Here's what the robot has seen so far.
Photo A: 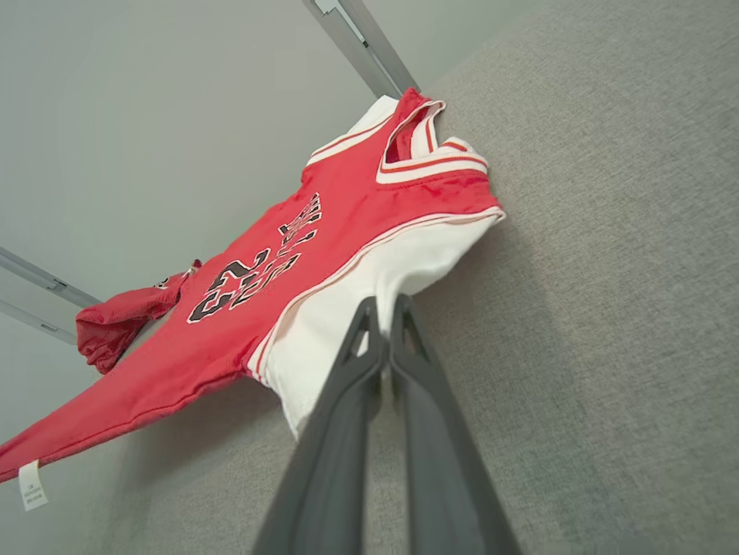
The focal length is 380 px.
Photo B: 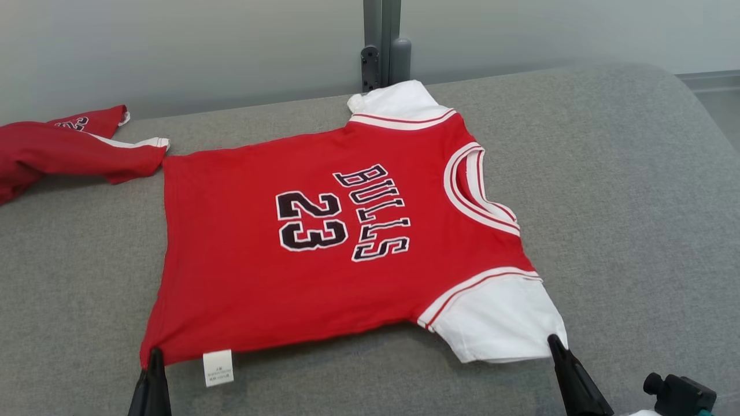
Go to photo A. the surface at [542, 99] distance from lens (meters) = 0.258
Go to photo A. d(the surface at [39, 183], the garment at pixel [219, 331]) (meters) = 0.891
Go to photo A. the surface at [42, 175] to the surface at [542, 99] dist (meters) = 1.013
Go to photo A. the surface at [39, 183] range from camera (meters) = 0.830
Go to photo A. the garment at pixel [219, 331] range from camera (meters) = 0.258
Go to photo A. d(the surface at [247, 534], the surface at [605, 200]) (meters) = 0.268
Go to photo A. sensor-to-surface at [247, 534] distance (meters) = 0.219
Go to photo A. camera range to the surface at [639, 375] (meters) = 0.138
